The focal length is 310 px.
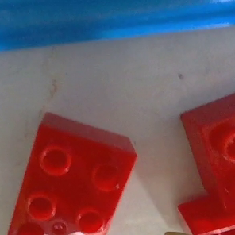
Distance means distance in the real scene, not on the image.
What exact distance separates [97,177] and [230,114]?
4.4 centimetres

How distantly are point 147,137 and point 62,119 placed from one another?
31 millimetres

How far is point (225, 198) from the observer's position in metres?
0.102

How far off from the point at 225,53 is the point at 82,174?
2.46 inches

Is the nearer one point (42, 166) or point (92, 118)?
point (42, 166)

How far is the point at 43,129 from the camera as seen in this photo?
0.092 metres

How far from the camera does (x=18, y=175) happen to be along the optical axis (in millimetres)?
113

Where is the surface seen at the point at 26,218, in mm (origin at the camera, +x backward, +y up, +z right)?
(-96, -32, -29)

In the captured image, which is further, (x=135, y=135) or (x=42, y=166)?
(x=135, y=135)

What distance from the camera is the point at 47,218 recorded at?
0.094 m

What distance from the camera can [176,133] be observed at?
116mm

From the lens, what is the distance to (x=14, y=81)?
105mm

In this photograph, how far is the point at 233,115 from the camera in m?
0.098

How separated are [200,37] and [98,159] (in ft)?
0.174

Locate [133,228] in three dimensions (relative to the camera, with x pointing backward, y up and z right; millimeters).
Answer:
(-123, -44, 6)

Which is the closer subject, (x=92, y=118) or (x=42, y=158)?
(x=42, y=158)

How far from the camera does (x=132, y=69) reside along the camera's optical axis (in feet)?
0.358

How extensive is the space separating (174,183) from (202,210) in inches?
0.59

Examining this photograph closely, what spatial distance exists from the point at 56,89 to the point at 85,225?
0.154 ft

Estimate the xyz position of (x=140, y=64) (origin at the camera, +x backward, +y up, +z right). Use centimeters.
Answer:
(-10.9, 1.8, 0.7)

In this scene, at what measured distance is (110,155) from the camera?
0.311 feet
